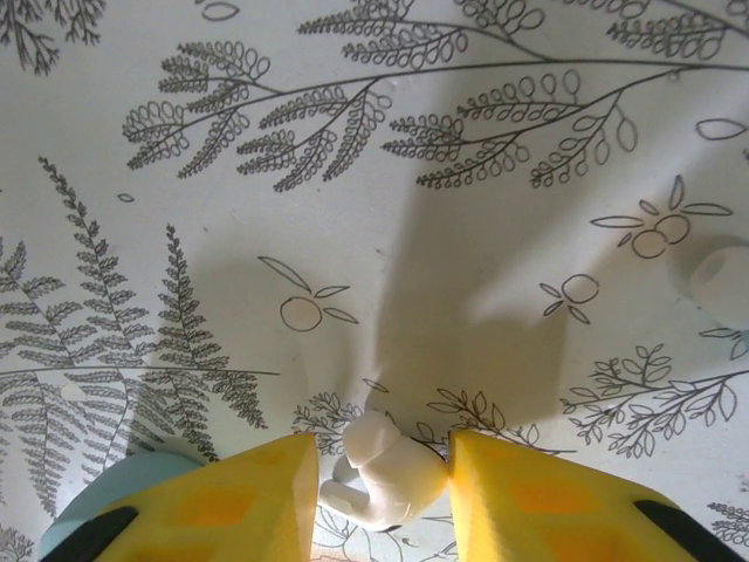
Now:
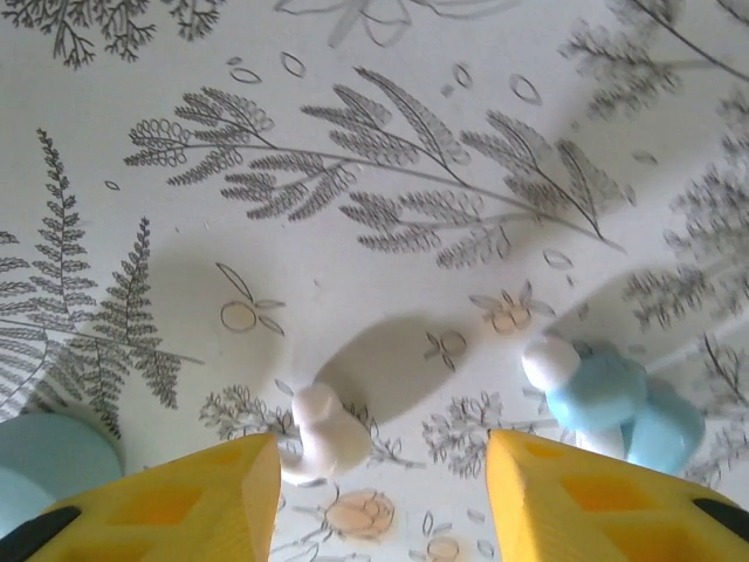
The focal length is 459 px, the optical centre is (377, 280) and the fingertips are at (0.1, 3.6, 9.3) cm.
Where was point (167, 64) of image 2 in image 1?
[132, 32]
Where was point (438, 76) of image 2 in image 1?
out of view
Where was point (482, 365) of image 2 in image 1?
[630, 309]
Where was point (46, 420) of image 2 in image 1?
[149, 459]
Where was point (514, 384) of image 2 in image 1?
[684, 327]
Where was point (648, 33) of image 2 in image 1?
out of view
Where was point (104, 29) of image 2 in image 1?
[57, 15]
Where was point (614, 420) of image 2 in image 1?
out of view
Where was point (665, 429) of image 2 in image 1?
out of view
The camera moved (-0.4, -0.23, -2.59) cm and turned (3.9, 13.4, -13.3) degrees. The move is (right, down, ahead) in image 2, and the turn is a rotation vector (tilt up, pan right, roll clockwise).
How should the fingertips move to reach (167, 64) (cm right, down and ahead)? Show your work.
In image 1: (132, 32)
Lens distortion: small
Corrected for the turn = (132, 32) rotated by (-3.9, -13.4, 13.3) degrees = (60, -30)
Parallax in x = 60 - 167 = -107 px
Pixels from centre = 60 - 377 = -317 px
Depth = (focal length * move right - pixels from centre * move ahead) / parallax = (459 * (-0.4) - (-317) * (-2.59)) / (-107) = (-183.6 - 821.03) / (-107) = -1004.63 / (-107) = 9.4 cm
Right of the camera = (x - centre x) * depth / focal length = (167 - 377) * 9.4 / 459 = -4.3 cm
Down from the camera = (y - centre y) * depth / focal length = (64 - 280) * 9.4 / 459 = -4.4 cm
From the fingertips = (right, down, depth) - fingertips = (-4.3, -4.4, 9.4) - (0.1, 3.6, 9.3) = (-4.4, -8.0, 0.1) cm
Would the fingertips close on that exact spot? no
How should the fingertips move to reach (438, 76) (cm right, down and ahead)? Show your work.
In image 1: out of view, so can't triangulate
Estimated depth ≈ 9.3 cm
Right of the camera = (x - centre x) * depth / focal length = (438 - 377) * 9.3 / 459 = 1.2 cm
Down from the camera = (y - centre y) * depth / focal length = (76 - 280) * 9.3 / 459 = -4.1 cm
From the fingertips = (right, down, depth) - fingertips = (1.2, -4.1, 9.3) - (0.1, 3.6, 9.3) = (1.1, -7.7, 0.0) cm
Would the fingertips close on that exact spot? no
